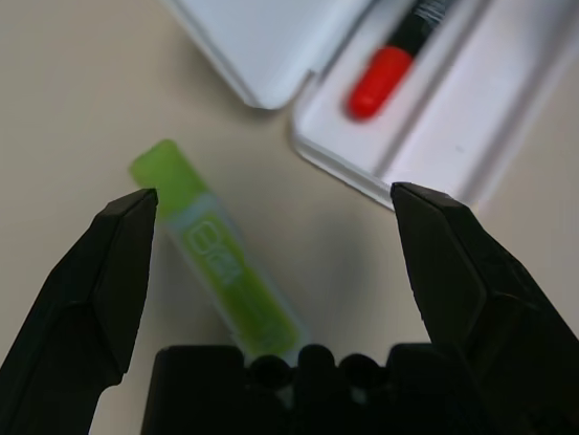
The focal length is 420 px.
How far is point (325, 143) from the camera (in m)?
0.18
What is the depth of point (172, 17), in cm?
21.5
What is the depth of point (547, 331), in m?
0.07
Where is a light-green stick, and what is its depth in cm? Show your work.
Pixel: (220, 256)
Edges: (195, 273), (241, 242)
Size in the image = sqrt((241 - 195)^2 + (273 - 242)^2) = 55 px
True size ≈ 2.3 cm
Distance from the camera = focal length * true size / size in the image = 420 * 2.3 / 55 = 17.6 cm
